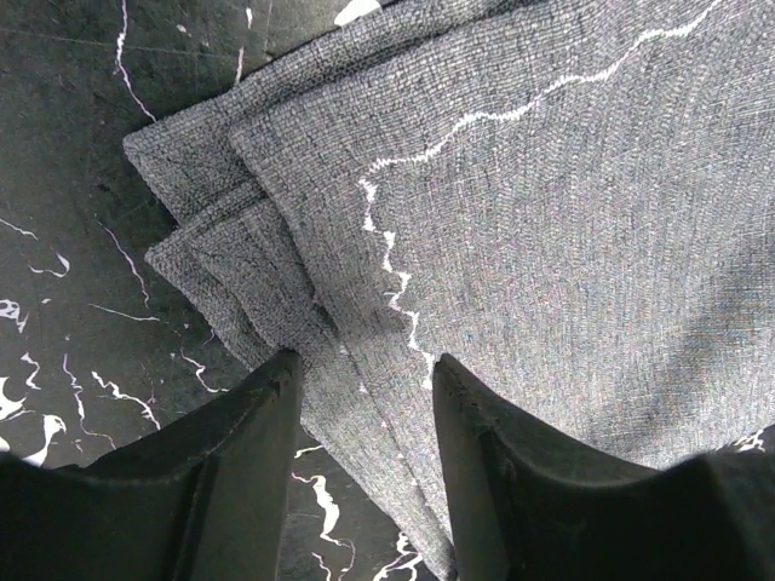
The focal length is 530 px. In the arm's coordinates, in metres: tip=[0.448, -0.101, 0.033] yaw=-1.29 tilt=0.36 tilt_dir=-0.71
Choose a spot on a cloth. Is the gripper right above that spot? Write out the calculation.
Cloth: at (577, 188)
Spot straight below the gripper: (355, 336)
Offset right in the picture ≈ 0.065 m
Offset up in the picture ≈ 0.038 m
Picture right, in the arm's axes = (cos(yaw), sin(yaw)) = (cos(-1.29), sin(-1.29)) = (0.277, -0.961)
Picture up, in the arm's axes = (-sin(yaw), cos(yaw)) = (0.961, 0.277)
Move = offset right × picture right + offset up × picture up = 0.065 × (0.277, -0.961) + 0.038 × (0.961, 0.277) = (0.055, -0.052) m
New position = tip + move = (0.448, -0.101) + (0.055, -0.052) = (0.503, -0.153) m
Length of the move = √(0.055² + (-0.052)²) = 0.076 m
Lined up (within 0.02 m)? 0.076 ≥ 0.02, so no
